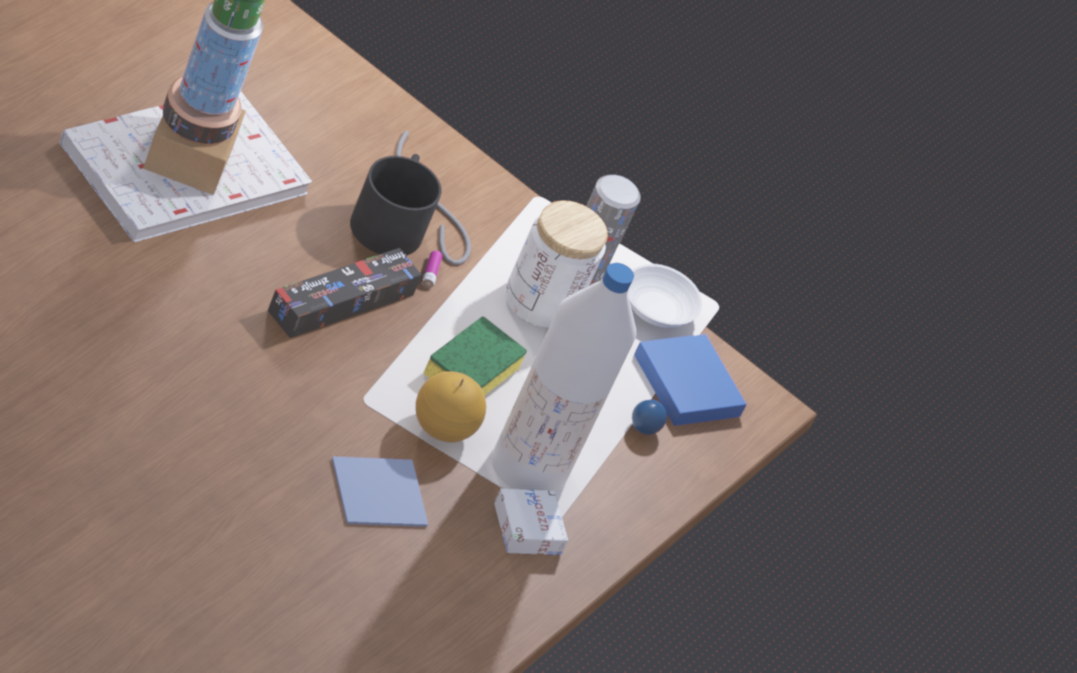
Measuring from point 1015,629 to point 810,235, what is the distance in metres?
0.774

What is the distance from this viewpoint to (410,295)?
4180 millimetres

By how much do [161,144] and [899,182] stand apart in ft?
6.530

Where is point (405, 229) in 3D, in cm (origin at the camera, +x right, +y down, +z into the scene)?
(-15.0, -12.2, 418.8)

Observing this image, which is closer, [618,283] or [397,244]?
[618,283]

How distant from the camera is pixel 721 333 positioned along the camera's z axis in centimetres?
547.9

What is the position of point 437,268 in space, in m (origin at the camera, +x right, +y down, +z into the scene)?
(-0.115, -0.077, 4.212)

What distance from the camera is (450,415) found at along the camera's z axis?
399.2 centimetres

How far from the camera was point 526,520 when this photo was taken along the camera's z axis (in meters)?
3.963

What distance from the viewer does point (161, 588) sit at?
12.380 ft

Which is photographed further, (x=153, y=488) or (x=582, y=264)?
(x=582, y=264)

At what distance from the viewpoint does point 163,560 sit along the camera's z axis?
12.466 feet

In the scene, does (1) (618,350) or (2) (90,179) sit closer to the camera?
(1) (618,350)

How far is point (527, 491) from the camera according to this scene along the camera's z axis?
3.993 meters

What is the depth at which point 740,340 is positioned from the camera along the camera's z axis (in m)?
5.482

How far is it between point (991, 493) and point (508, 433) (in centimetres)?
159.1

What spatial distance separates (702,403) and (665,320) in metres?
0.144
